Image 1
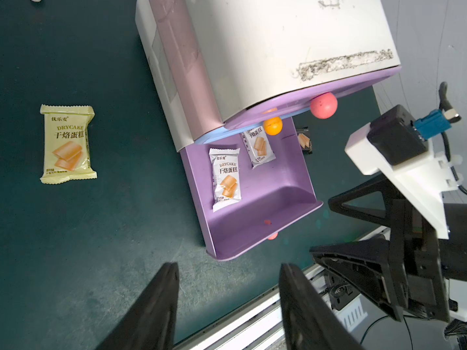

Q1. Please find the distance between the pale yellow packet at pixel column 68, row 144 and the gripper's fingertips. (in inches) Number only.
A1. 10.2

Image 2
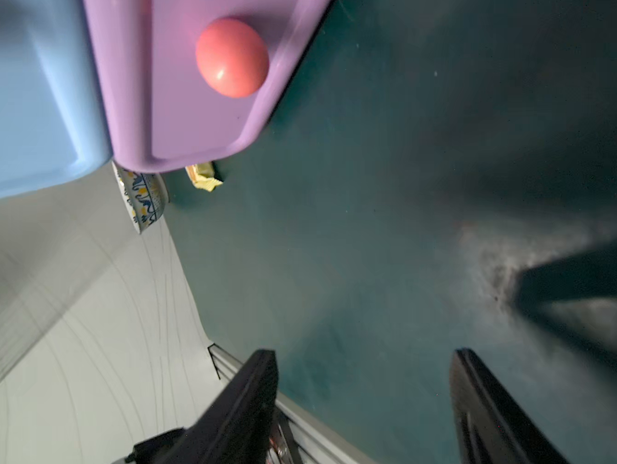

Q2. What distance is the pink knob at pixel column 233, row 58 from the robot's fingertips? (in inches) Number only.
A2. 4.0

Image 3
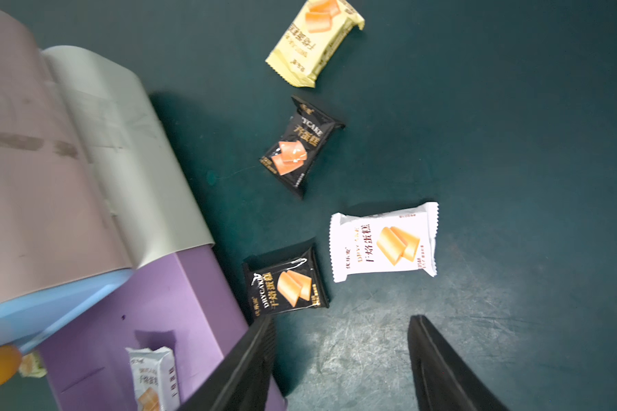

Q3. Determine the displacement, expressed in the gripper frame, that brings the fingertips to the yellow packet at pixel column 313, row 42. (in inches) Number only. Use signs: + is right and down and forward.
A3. [-0.9, -4.6, 6.9]

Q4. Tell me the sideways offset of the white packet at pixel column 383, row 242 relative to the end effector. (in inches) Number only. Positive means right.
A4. 1.5

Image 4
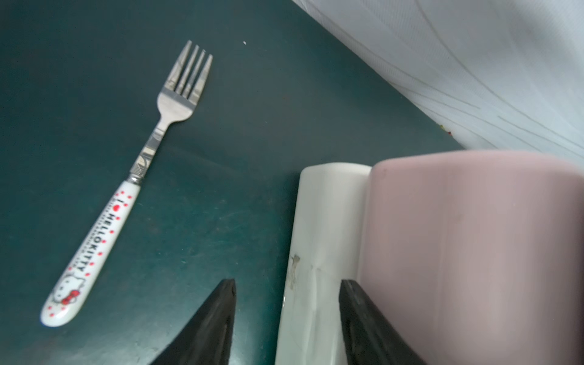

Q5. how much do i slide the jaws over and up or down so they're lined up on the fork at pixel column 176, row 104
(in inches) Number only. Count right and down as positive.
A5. [-3.3, -2.6]

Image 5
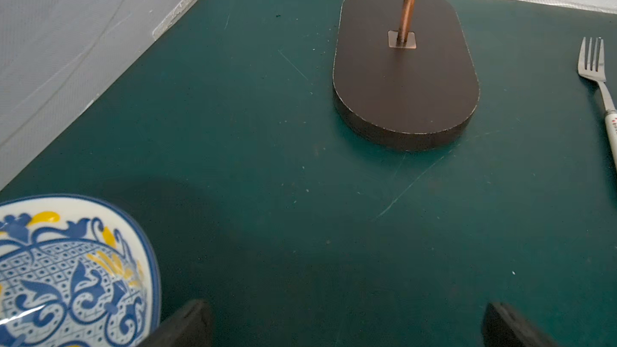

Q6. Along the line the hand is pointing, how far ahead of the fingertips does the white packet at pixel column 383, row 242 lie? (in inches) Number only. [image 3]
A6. 3.8

